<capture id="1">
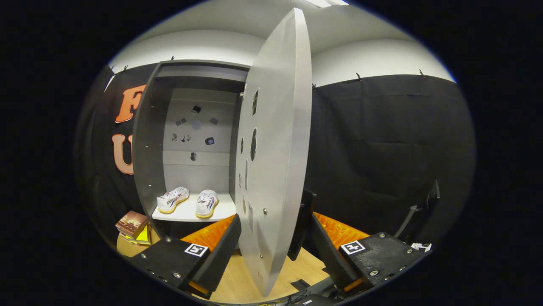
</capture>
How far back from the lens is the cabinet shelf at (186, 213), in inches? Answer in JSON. {"answer_in": 15.8}
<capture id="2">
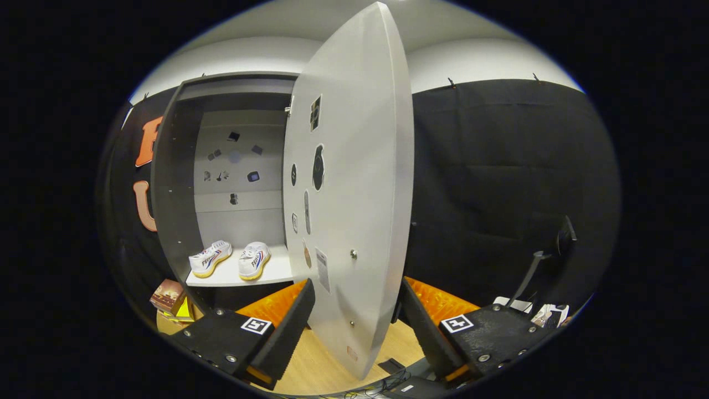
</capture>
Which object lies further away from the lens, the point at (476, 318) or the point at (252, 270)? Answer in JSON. {"answer": "point at (252, 270)"}
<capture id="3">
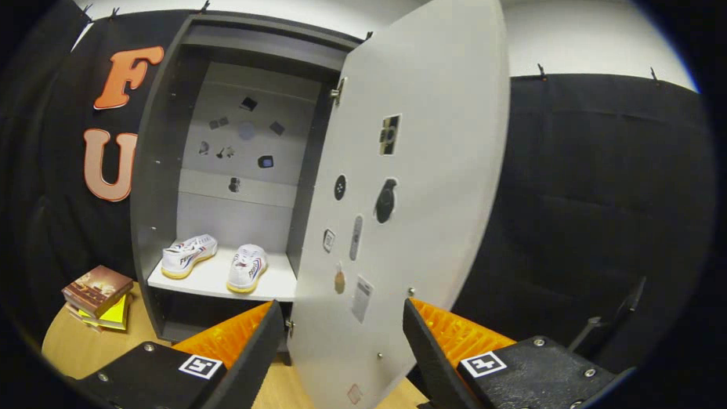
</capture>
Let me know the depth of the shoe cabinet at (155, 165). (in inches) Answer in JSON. {"answer_in": 16.0}
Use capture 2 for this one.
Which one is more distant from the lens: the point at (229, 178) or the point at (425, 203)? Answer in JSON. {"answer": "point at (425, 203)"}
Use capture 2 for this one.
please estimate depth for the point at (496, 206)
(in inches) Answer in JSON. {"answer_in": 24.5}
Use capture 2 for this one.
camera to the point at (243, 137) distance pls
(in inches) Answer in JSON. {"answer_in": 22.0}
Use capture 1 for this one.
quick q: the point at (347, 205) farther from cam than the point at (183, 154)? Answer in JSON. {"answer": true}
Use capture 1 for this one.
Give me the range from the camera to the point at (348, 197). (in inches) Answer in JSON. {"answer_in": 32.1}
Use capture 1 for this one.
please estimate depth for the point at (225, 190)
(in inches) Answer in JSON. {"answer_in": 28.7}
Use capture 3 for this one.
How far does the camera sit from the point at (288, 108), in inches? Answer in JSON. {"answer_in": 27.8}
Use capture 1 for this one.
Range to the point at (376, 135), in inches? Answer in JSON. {"answer_in": 26.5}
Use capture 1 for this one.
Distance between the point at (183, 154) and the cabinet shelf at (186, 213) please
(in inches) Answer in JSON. {"answer_in": 14.0}
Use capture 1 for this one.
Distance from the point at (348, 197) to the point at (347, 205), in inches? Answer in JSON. {"answer_in": 2.4}
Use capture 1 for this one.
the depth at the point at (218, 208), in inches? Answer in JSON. {"answer_in": 20.0}
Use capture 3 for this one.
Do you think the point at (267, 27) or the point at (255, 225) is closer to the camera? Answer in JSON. {"answer": "point at (267, 27)"}
